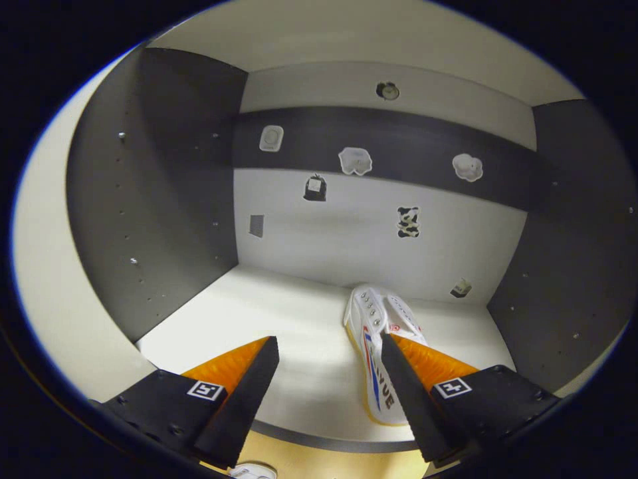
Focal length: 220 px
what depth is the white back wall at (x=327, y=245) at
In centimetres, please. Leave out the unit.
34.0

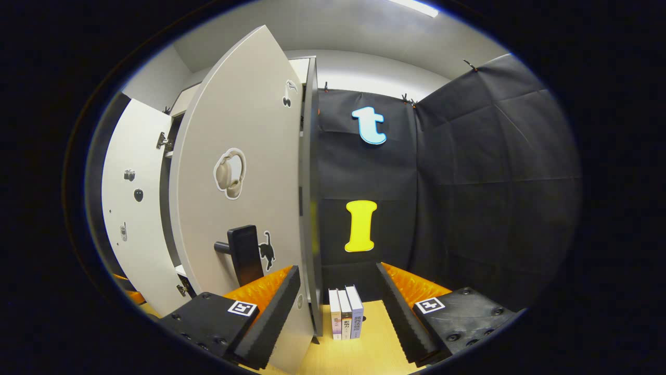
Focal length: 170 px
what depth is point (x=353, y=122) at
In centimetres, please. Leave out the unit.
84.5

